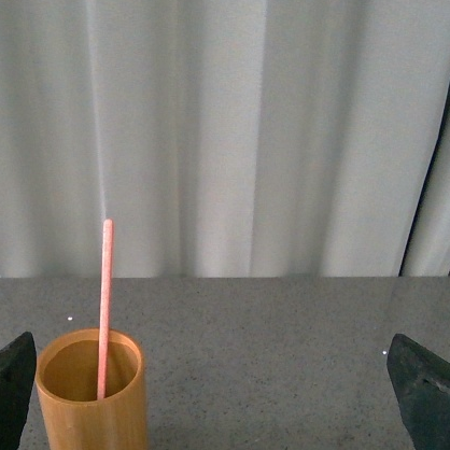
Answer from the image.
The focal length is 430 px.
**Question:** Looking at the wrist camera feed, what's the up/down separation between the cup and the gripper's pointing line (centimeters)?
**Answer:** Nudge it 19.7 cm down.

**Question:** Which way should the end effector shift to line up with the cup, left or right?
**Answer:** left

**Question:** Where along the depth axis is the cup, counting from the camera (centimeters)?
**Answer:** Looks like 30.1 cm.

